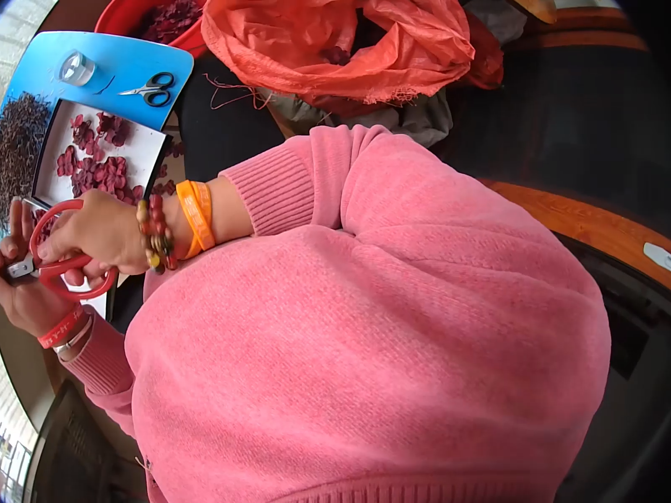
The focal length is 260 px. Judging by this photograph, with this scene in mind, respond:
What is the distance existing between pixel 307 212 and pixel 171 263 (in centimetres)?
12.0

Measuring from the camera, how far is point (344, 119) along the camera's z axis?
63.6cm

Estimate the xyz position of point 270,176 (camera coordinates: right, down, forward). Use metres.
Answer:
(-0.050, -0.059, 0.192)

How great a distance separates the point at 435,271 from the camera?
120mm

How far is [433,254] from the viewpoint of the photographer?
12.1 cm

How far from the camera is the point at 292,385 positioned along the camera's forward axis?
99 millimetres

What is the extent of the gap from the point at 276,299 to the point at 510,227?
0.120 meters

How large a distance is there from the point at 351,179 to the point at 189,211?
12.7 centimetres

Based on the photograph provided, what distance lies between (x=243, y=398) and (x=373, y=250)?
0.100 meters

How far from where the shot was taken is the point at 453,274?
113mm

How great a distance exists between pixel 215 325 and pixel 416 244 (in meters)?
0.108

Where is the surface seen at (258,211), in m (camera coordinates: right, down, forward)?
(-0.058, -0.031, 0.189)

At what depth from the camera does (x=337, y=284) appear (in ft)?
0.341

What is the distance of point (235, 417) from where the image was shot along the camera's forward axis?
0.366 ft

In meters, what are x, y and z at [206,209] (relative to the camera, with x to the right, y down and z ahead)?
(-0.093, -0.031, 0.169)

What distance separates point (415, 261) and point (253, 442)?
0.130 m

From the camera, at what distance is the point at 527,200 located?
56.4 centimetres

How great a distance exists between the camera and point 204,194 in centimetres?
16.9
